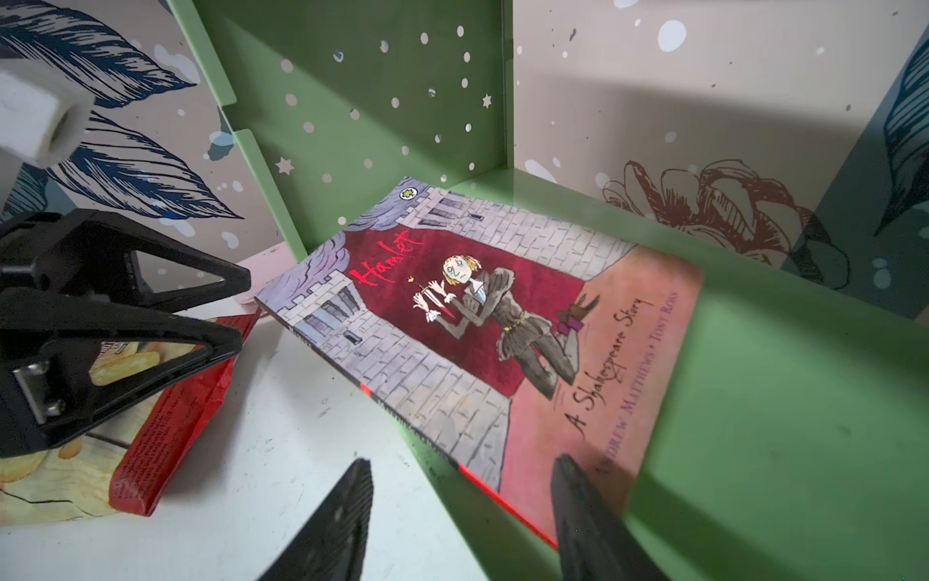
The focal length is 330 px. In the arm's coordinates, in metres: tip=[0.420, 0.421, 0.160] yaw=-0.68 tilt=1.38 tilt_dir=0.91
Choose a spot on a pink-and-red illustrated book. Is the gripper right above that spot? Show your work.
Pink-and-red illustrated book: pixel (453, 322)
Spot straight below the gripper: (467, 495)
Gap right in the picture: about -0.006 m
Gap up in the picture: about 0.069 m
Picture right, in the arm's axes = (cos(yaw), sin(yaw)) = (cos(-0.68), sin(-0.68)) = (0.778, -0.629)
Picture up, in the arm's axes = (-sin(yaw), cos(yaw)) = (0.629, 0.778)
Move = gap right * picture right + gap up * picture up = -0.006 * (0.778, -0.629) + 0.069 * (0.629, 0.778) = (0.039, 0.057) m
Goal = tip + move = (0.420, 0.421) + (0.039, 0.057) = (0.459, 0.478) m
Length of the move = sqrt(0.039^2 + 0.057^2) = 0.069 m
Lined up (within 0.02 m)? 0.069 >= 0.02, so no
